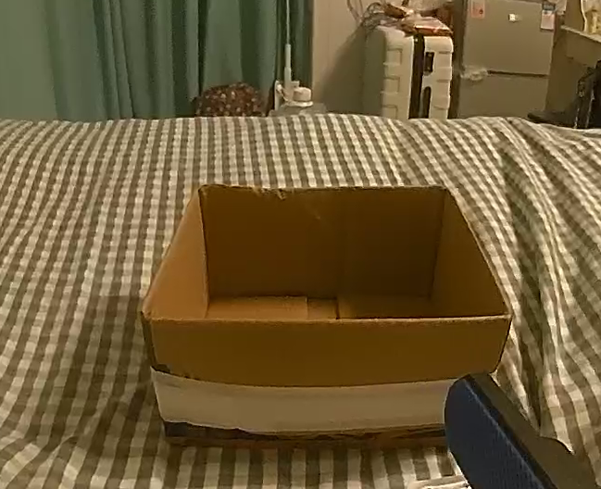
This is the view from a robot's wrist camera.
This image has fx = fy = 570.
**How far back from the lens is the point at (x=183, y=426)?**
351 millimetres

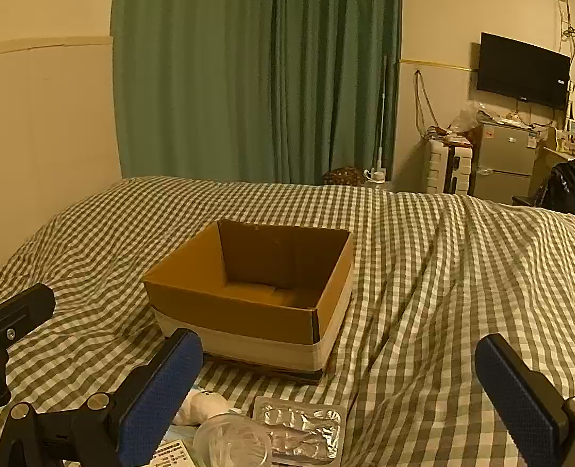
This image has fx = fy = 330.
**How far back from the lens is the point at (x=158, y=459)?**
180 millimetres

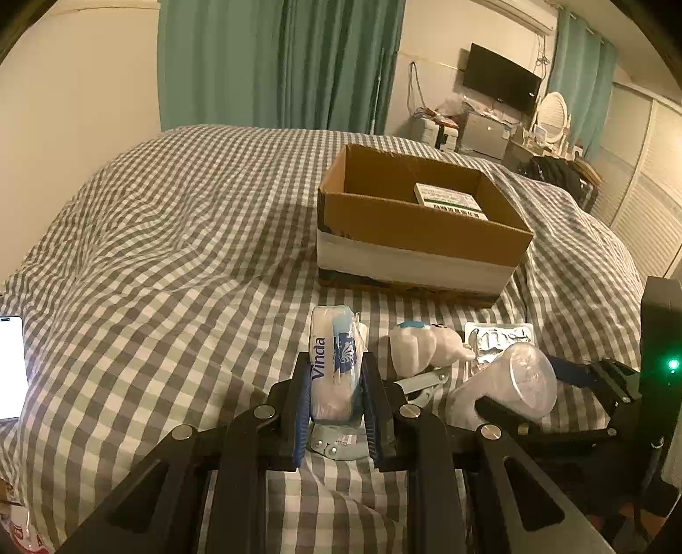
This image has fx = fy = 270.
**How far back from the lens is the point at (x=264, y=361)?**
197 millimetres

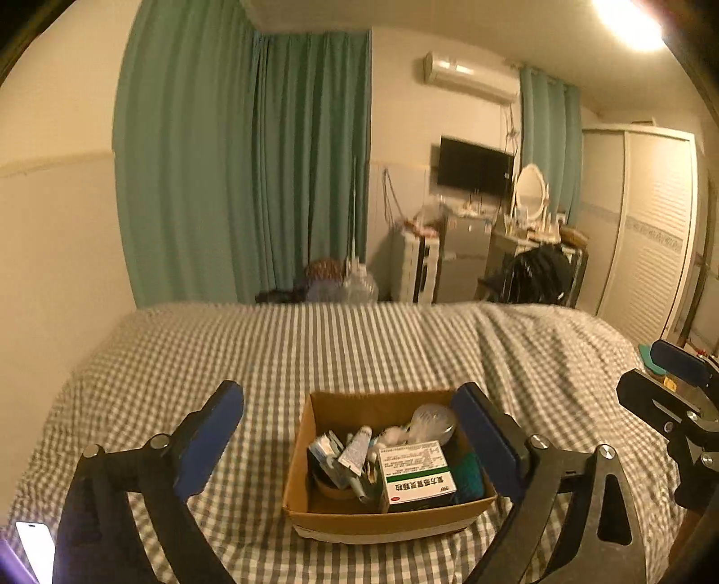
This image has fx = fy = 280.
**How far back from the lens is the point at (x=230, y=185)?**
1491 millimetres

